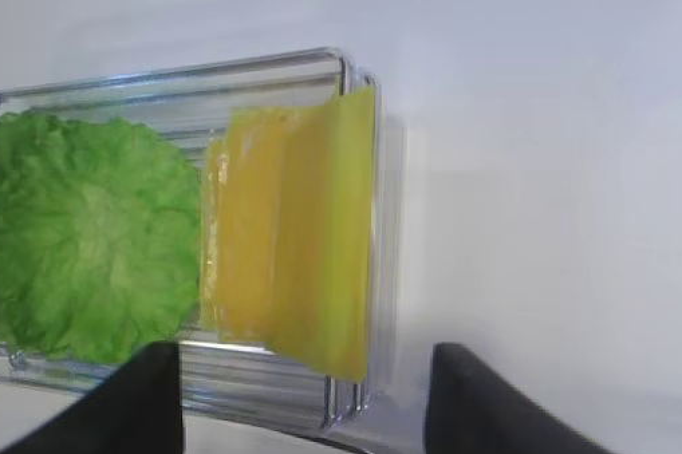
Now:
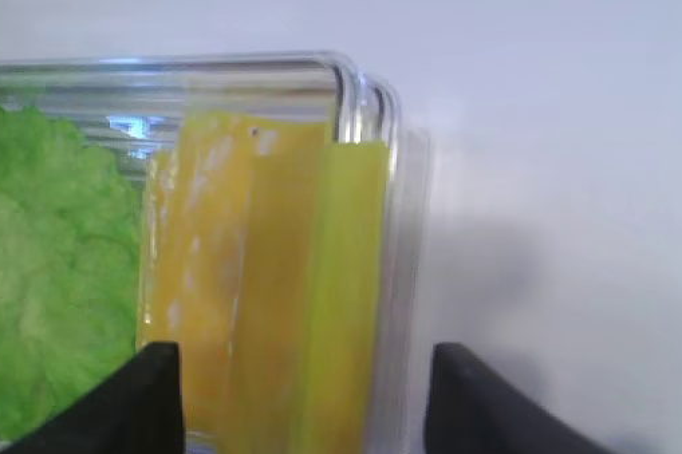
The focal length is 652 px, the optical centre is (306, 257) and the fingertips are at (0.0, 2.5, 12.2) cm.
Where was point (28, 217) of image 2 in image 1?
[114, 199]
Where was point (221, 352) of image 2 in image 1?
[267, 275]
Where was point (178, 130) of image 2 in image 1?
[226, 125]
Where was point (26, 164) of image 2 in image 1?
[111, 161]
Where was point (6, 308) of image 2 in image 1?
[97, 269]
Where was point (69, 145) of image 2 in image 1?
[144, 143]
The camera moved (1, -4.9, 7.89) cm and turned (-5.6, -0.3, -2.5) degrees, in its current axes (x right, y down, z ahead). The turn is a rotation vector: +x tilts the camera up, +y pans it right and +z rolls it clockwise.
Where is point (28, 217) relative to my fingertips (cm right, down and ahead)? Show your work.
Same point in image 1: (114, 199)
Lens distortion: small
With the camera's turn undone = (114, 199) rotated by (5.6, 0.3, 2.5) degrees = (119, 126)
Disparity in x = 119 − 28 = 91 px
Pixels from centre = 119 − 306 = -187 px
Depth = (focal length × move right − pixels from centre × move ahead) ÷ disparity = (652 × 1 − (-187) × 7.89) ÷ 91 = (652 − (-1475.43)) ÷ 91 = 2127.43 ÷ 91 = 23.4 cm
Right of the camera = (x − centre x) × depth ÷ focal length = (28 − 306) × 23.4 ÷ 652 = -10.0 cm
Down from the camera = (y − centre y) × depth ÷ focal length = (217 − 257) × 23.4 ÷ 652 = -1.4 cm
Offset = (right, down, depth) − fingertips = (-10.0, -1.4, 23.4) − (0.0, 2.5, 12.2) = (-10.0, -3.9, 11.2) cm
If I closed now, would that point be between the fingertips? no
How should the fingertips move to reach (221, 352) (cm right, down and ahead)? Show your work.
Same point in image 1: (267, 275)
Lens distortion: small
With the camera's turn undone = (267, 275) rotated by (5.6, 0.3, 2.5) degrees = (271, 210)
Disparity in y = 210 − 352 = -142 px
Pixels from centre = 210 − 257 = -47 px
Depth = (focal length × move down − pixels from centre × move ahead) ÷ disparity = (652 × (-4.9) − (-47) × 7.89) ÷ (-142) = (-3194.8 − (-370.83)) ÷ (-142) = -2823.97 ÷ (-142) = 19.9 cm
Right of the camera = (x − centre x) × depth ÷ focal length = (221 − 306) × 19.9 ÷ 652 = -2.6 cm
Down from the camera = (y − centre y) × depth ÷ focal length = (352 − 257) × 19.9 ÷ 652 = 2.9 cm
Offset = (right, down, depth) − fingertips = (-2.6, 2.9, 19.9) − (0.0, 2.5, 12.2) = (-2.6, 0.4, 7.7) cm
If I closed now, would that point be between the fingertips? no
